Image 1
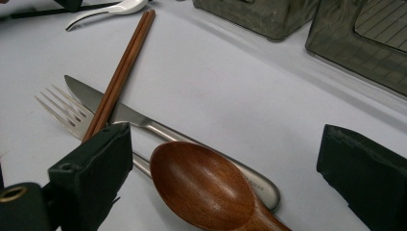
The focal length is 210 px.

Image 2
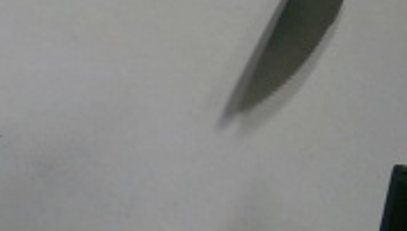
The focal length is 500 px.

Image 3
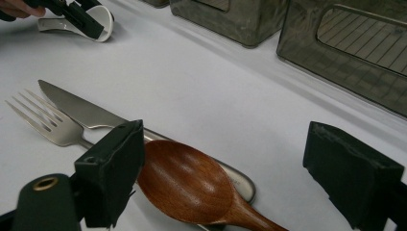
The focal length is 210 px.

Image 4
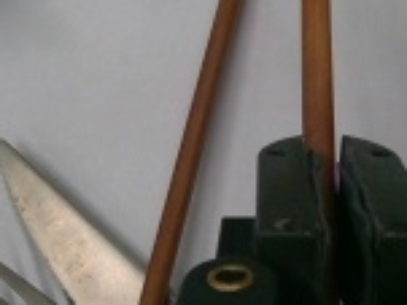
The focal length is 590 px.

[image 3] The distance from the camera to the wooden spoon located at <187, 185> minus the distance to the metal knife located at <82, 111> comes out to -6.0 cm.
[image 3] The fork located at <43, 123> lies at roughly 18.2 cm from the camera.
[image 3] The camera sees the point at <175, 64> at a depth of 22.4 cm.
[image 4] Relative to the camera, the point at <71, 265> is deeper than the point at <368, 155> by 7.1 cm.
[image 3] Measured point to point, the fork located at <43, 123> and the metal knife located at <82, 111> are 3.6 cm apart.
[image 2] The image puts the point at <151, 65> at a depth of 18.0 cm.
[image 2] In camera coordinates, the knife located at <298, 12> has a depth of 22.5 cm.
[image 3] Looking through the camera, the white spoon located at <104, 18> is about 26.8 cm away.
